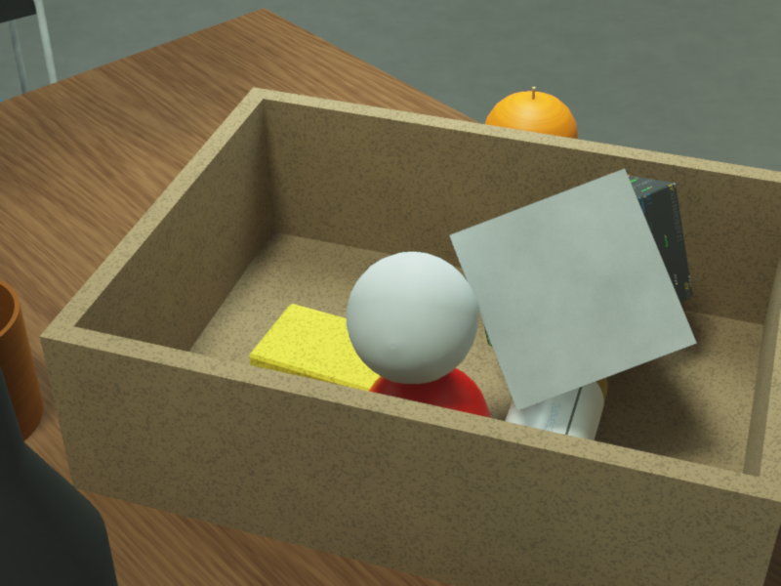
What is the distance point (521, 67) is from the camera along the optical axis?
2.506 meters

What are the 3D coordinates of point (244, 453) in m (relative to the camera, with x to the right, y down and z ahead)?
(-0.081, 0.089, 0.692)

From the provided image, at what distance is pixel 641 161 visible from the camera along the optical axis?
834 mm

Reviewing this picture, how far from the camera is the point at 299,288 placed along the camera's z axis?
0.914 m

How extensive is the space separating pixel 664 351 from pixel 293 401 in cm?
21.0

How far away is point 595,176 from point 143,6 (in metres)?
2.076

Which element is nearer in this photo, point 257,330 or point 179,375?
point 179,375

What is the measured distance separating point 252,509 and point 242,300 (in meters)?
0.221

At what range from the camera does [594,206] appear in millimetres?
712

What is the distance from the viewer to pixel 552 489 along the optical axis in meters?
0.633

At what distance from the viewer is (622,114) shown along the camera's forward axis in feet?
7.728

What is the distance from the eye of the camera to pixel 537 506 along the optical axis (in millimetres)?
644

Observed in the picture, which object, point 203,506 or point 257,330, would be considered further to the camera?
point 257,330

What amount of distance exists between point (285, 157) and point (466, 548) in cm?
36.3

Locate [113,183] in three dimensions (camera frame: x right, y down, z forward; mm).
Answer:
(-229, -91, 1033)

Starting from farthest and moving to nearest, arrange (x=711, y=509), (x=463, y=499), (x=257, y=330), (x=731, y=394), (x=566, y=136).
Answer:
(x=566, y=136)
(x=257, y=330)
(x=731, y=394)
(x=463, y=499)
(x=711, y=509)

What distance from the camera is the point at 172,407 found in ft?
2.258

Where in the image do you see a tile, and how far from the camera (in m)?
[572, 289], 0.706 m
